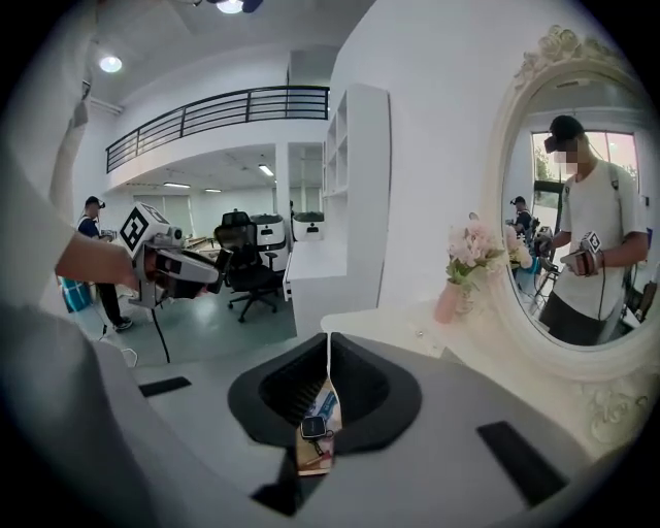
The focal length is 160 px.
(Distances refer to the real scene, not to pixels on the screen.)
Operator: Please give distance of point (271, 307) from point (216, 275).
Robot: That's roughly 184.5 centimetres.
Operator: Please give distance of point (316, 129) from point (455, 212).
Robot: That's roughly 324.6 centimetres.
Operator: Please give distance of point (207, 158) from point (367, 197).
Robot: That's roughly 405.0 centimetres.
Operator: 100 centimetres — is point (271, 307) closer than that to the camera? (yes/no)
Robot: no
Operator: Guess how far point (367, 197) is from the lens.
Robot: The depth is 83.3 centimetres.
